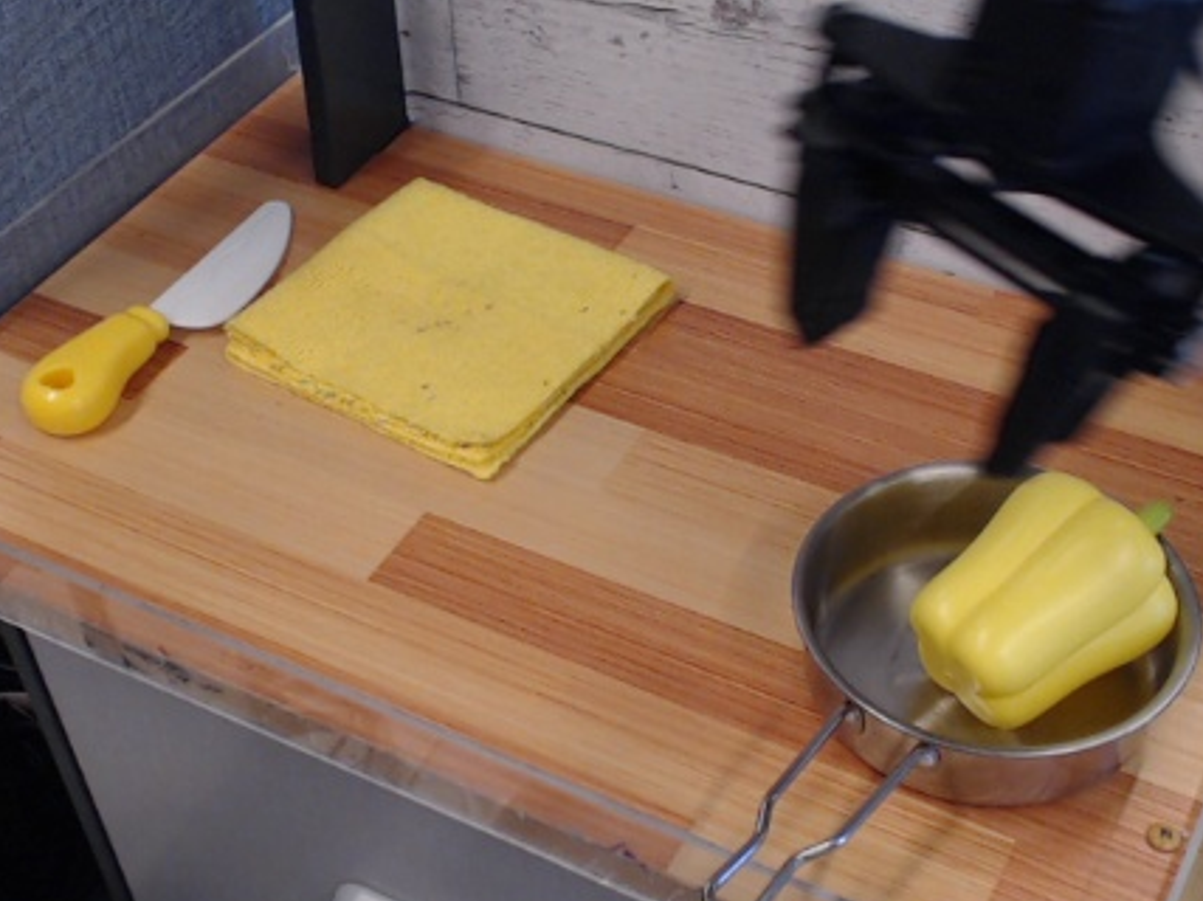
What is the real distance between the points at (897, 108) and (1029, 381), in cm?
6.5
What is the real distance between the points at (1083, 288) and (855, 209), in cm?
5.8
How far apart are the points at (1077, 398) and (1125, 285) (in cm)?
2.4
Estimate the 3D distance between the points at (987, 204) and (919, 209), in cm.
1.4
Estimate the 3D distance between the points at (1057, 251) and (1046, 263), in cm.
0.4
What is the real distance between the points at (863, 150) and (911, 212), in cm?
1.6
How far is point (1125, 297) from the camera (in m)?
0.327
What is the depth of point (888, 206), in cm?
37.6
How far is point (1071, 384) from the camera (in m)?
0.336
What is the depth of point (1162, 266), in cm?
33.0
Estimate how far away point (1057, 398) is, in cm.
34.0
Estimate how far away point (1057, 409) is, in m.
0.342
